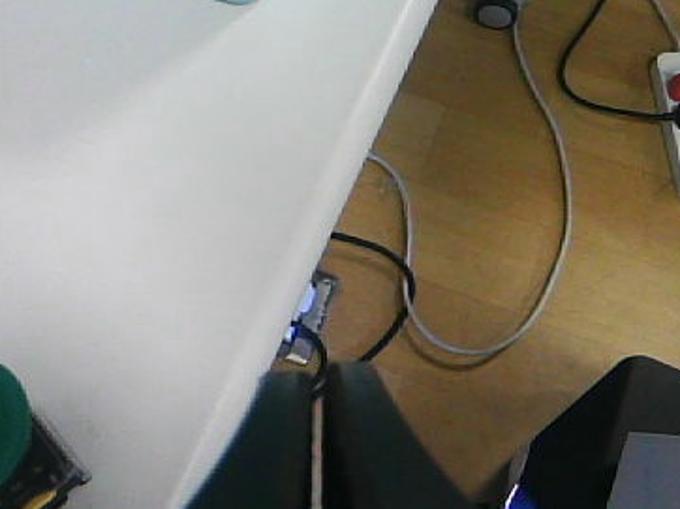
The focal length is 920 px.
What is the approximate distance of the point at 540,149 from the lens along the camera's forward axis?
3.918 feet

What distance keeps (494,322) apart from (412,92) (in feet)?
1.081

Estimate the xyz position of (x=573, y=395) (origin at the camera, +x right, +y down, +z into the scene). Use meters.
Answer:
(0.270, 0.162, 1.084)

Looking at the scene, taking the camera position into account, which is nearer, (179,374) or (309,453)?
(309,453)

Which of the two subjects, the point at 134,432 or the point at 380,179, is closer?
the point at 134,432

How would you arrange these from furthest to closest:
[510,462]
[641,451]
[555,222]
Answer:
[555,222] > [510,462] > [641,451]

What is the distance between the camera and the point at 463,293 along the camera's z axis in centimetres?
112.2

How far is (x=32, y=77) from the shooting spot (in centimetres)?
35.8

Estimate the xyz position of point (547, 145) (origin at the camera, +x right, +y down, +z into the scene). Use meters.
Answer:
(0.270, -0.142, 1.196)

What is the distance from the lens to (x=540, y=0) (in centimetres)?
127.0

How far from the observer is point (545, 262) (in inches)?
44.82

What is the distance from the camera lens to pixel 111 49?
0.363m

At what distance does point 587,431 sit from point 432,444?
20.4cm

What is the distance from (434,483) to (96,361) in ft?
0.822

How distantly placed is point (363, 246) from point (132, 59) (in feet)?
2.609

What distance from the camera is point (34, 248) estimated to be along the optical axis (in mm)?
333

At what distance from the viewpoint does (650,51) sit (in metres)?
1.241

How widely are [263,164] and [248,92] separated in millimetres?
32

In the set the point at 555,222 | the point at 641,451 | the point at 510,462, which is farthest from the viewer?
the point at 555,222

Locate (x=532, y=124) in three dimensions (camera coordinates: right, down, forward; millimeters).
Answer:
(254, -171, 1207)

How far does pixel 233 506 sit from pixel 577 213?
1126 millimetres

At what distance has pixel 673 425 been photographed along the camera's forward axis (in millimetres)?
891

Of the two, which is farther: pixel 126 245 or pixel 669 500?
pixel 669 500
